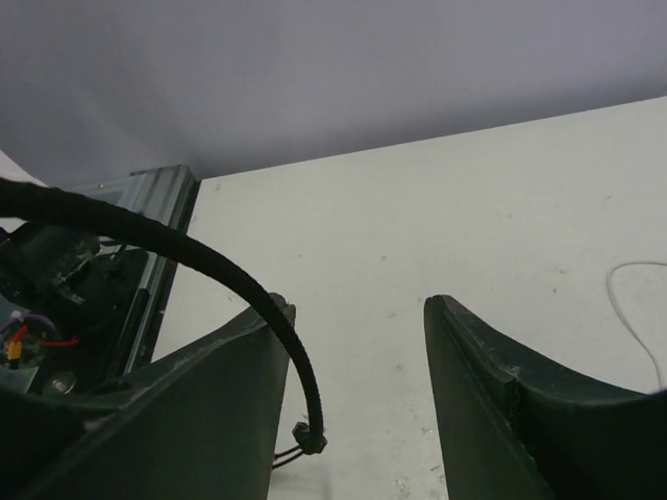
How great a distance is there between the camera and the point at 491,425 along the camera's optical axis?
0.264 feet

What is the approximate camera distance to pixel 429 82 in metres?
0.633

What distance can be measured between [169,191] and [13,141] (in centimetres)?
24.0

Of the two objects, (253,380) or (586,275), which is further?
(586,275)

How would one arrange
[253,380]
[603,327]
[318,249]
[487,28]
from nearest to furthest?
[253,380] → [603,327] → [318,249] → [487,28]

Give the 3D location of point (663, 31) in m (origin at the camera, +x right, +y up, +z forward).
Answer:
(0.456, 0.303, 0.586)

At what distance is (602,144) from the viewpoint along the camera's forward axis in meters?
0.568

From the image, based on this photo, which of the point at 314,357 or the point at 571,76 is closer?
the point at 314,357

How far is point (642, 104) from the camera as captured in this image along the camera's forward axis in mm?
614

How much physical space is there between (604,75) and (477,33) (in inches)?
8.25

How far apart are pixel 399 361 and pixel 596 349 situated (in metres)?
0.169

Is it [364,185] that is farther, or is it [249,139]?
[249,139]

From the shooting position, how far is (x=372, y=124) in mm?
674

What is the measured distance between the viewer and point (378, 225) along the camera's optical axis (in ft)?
1.763

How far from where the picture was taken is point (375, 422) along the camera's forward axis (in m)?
0.365

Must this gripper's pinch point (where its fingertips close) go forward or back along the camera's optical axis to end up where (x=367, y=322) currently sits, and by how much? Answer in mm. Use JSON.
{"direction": "forward", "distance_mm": 289}

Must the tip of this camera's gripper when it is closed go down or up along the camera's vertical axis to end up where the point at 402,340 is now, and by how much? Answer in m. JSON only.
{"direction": "down", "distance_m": 0.065}

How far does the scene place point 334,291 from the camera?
1.561 ft

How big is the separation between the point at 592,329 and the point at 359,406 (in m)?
0.216

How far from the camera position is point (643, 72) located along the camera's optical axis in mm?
625

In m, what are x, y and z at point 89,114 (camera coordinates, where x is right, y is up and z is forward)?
(-0.345, 0.193, 0.662)

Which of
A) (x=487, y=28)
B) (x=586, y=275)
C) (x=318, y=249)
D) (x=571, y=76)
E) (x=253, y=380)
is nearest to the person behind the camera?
(x=253, y=380)

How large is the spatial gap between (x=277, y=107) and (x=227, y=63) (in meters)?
0.088

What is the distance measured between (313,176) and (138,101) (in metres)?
0.266

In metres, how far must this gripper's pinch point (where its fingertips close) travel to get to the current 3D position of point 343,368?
0.272

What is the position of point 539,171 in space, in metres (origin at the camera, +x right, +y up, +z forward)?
(0.261, 0.100, 0.553)

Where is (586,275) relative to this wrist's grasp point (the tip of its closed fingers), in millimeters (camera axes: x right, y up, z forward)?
(240, -7, 276)
